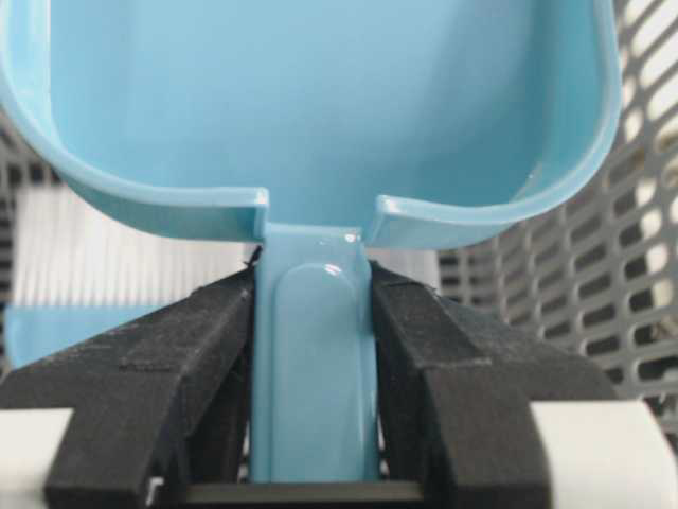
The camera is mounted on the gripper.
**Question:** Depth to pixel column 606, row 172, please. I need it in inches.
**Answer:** Roughly 13.0 inches.

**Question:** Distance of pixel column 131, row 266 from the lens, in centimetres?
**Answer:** Roughly 37.2 centimetres.

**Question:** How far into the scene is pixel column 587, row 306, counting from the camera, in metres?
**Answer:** Roughly 0.349 metres.

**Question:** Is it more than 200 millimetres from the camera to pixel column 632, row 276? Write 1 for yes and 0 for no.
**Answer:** 1

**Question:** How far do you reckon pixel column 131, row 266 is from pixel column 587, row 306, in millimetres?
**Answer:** Roughly 245 millimetres.

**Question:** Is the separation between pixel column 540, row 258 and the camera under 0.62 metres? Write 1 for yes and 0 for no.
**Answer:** 1

